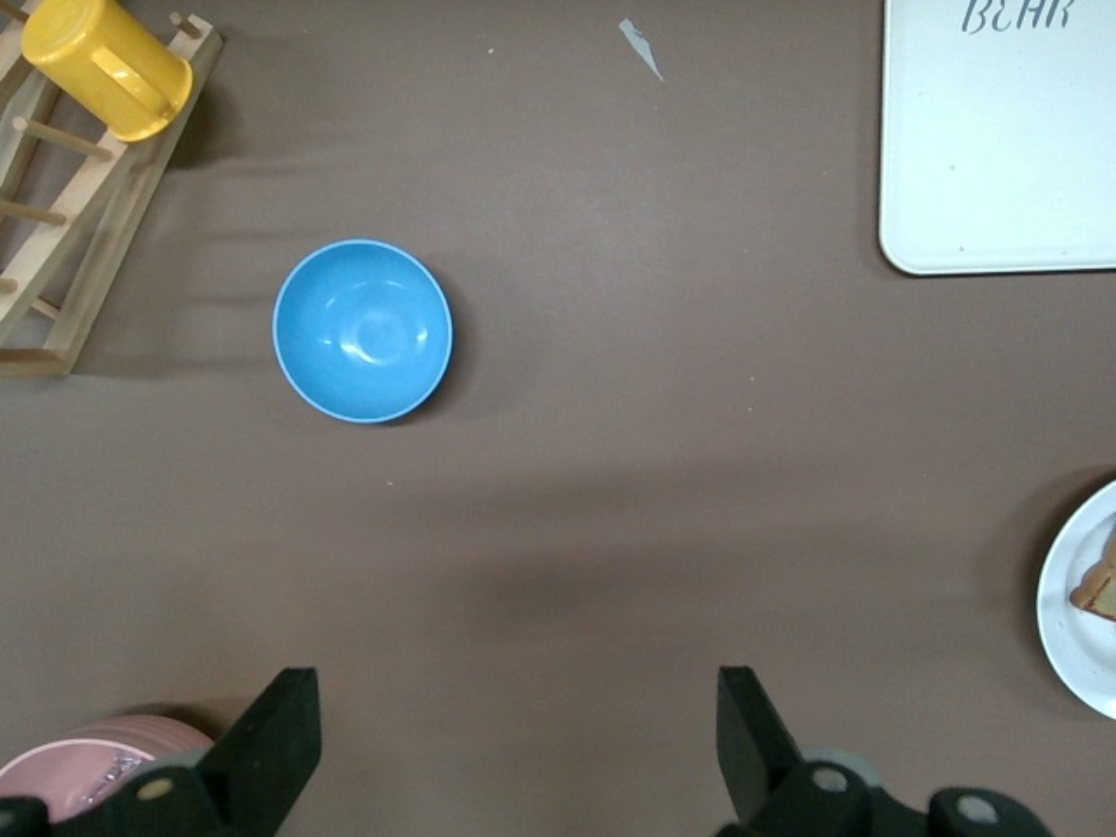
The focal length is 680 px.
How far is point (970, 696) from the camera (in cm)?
56.6
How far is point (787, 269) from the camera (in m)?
0.53
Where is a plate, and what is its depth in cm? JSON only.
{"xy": [1078, 640], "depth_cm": 54.7}
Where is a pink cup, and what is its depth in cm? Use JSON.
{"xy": [79, 768], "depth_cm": 55.5}
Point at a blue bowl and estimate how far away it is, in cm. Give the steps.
Position in the image: (361, 326)
Opposite edges: (286, 280), (438, 382)
Size in pixels = √((438 − 286)² + (382 − 280)²) = 183 px
Actual size ≈ 13.3 cm
Depth = focal length × actual size / size in pixels = 680 × 13.3 / 183 = 49.4 cm
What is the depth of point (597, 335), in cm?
54.1
